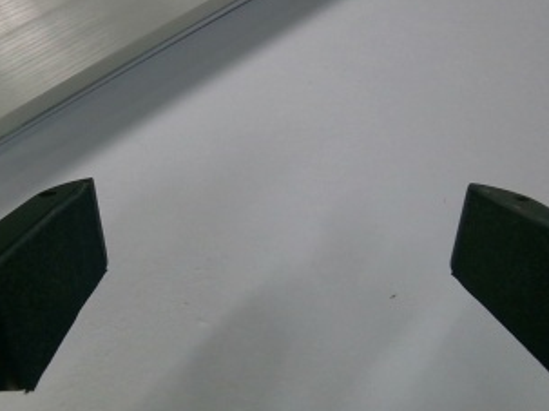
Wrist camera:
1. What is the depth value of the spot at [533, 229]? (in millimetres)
77
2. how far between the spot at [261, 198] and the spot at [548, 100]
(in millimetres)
163
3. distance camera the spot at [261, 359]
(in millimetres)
141
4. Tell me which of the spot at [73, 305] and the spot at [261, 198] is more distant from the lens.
spot at [261, 198]
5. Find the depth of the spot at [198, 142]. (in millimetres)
199
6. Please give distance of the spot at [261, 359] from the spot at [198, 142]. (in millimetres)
110
